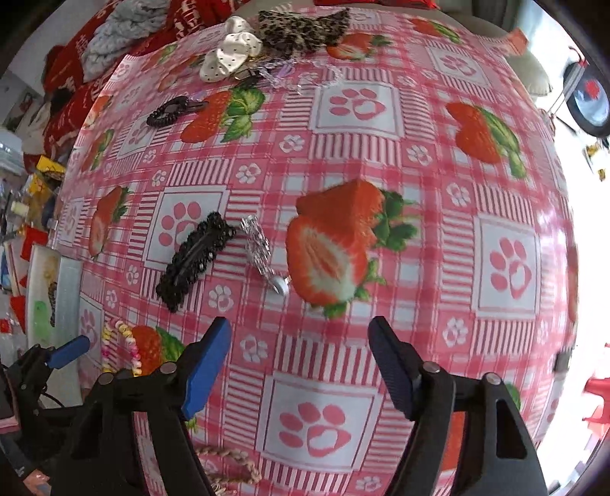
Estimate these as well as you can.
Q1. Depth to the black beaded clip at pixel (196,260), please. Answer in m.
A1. Approx. 0.149 meters

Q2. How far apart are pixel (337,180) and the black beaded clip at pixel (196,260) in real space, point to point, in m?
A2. Approx. 0.109 meters

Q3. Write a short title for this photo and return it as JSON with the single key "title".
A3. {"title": "Hair Accessories on a Pink Patterned Tablecloth"}

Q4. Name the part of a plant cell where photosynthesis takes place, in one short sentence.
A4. Photosynthesis takes place in the chloroplasts.

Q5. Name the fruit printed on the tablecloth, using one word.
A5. Strawberry

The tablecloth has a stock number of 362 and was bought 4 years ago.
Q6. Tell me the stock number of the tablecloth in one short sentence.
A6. The tablecloth's stock number is 362.

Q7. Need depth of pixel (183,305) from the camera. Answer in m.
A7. Approx. 0.154 meters

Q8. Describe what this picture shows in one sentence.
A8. A gripper with two dark jaws is held over a table covered in a pink and white patterned cloth, with hair accessories and a silver chain lying on it.

